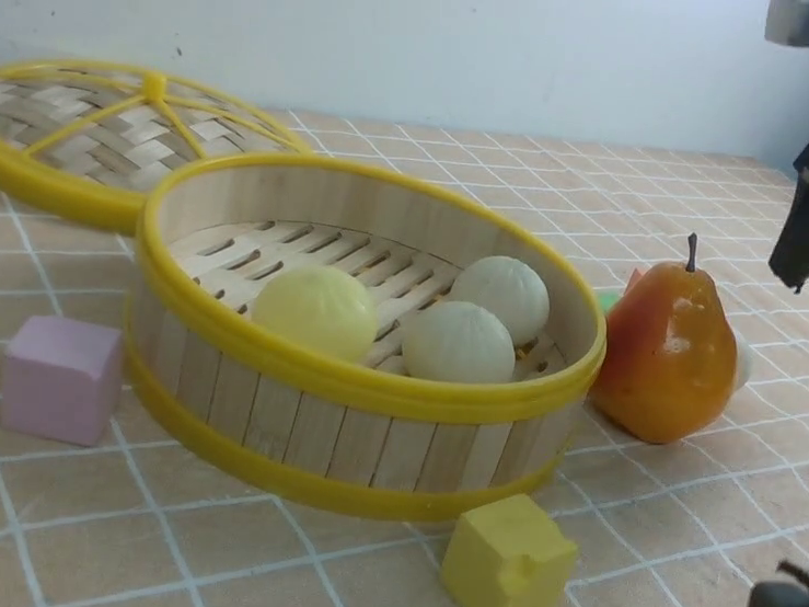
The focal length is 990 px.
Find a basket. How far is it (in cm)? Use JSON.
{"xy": [381, 445], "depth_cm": 38.5}
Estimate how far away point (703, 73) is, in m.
1.023
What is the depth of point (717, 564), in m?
0.449
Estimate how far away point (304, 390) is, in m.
0.372
